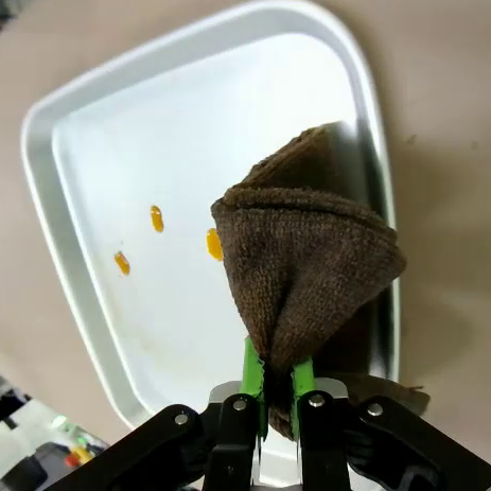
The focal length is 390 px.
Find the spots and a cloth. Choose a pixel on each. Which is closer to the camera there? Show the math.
Spots: pixel (155, 218), depth ≈ 28.5 cm
Cloth: pixel (307, 262), depth ≈ 11.3 cm
Compare the depths: 11.3 < 28.5
Closer: cloth
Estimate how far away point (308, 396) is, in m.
0.098
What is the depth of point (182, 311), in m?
0.306
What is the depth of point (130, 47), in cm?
23.8
